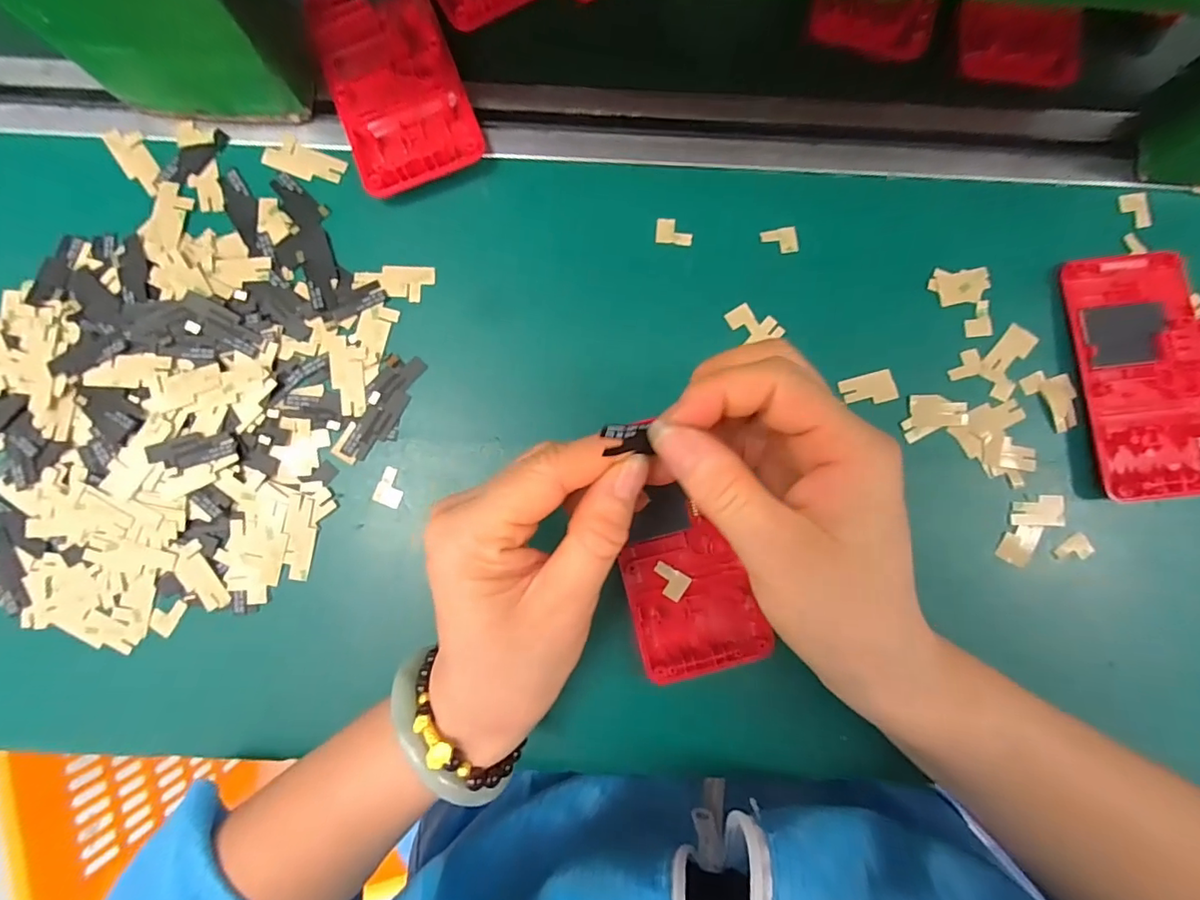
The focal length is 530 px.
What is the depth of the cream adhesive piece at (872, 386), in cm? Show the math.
Endpoints: (842, 398), (896, 384)
Actual size ≈ 2.8 cm
Size in pixels = √((896 - 842)² + (398 - 384)²) = 56 px
Depth = focal length · actual size / size in pixels = 530 · 2.8 / 56 = 26.5 cm
